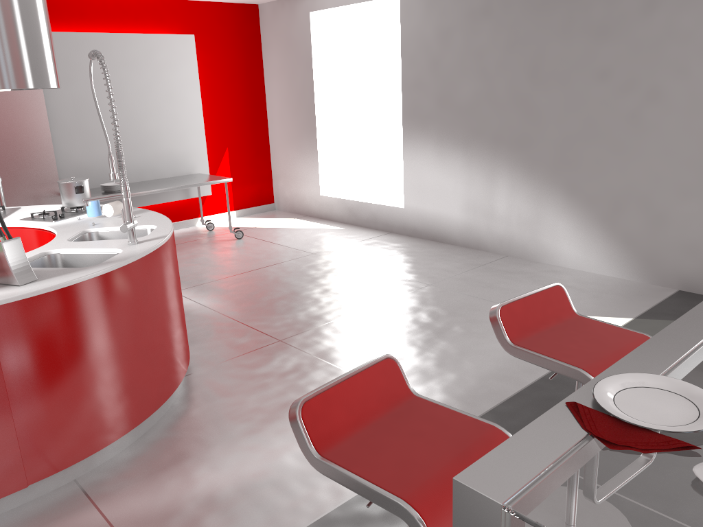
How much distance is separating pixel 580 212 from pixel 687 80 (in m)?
1.25

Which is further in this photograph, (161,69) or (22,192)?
(161,69)

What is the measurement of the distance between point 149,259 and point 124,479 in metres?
0.99

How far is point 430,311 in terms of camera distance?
4371 millimetres

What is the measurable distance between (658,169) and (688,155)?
0.75ft

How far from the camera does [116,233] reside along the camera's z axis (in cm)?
344

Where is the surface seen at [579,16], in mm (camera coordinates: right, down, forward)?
(1749, -1902, 4678)

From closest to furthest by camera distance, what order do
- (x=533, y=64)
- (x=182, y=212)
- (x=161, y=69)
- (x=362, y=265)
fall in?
(x=533, y=64) < (x=362, y=265) < (x=161, y=69) < (x=182, y=212)

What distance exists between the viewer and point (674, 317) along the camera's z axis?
4.08 m

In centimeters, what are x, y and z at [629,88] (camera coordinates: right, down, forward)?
(206, -130, 453)

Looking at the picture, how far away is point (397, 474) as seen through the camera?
1.38m

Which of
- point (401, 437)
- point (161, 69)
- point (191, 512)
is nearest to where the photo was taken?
point (401, 437)

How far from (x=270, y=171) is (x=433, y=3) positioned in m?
3.32

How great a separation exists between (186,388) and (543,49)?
3.81m

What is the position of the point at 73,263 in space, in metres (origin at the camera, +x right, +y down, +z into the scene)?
(-1.37, 0.00, 2.99)

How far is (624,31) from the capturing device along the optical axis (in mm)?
4462

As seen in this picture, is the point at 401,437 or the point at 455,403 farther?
the point at 455,403

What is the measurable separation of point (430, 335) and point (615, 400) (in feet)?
9.29

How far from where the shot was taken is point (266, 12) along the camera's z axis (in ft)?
24.6

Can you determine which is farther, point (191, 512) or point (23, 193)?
point (23, 193)

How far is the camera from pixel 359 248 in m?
6.14

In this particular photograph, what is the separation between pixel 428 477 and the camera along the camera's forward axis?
1360 mm

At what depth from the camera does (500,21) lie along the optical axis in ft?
17.0
